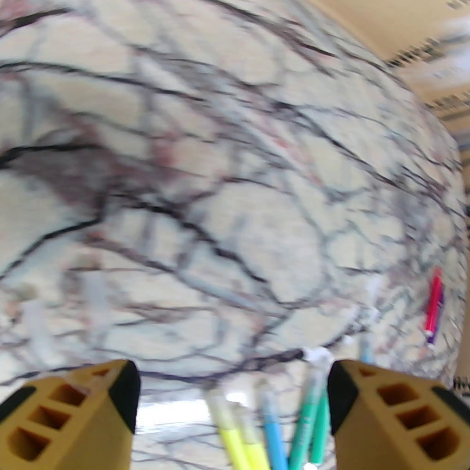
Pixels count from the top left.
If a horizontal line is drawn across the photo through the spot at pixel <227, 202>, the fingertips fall below it.
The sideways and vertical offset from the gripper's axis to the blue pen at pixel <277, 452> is 4.6 cm right and 20.3 cm down.
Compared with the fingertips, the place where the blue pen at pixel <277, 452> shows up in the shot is lower.
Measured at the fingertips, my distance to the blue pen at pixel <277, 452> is 21.1 cm.
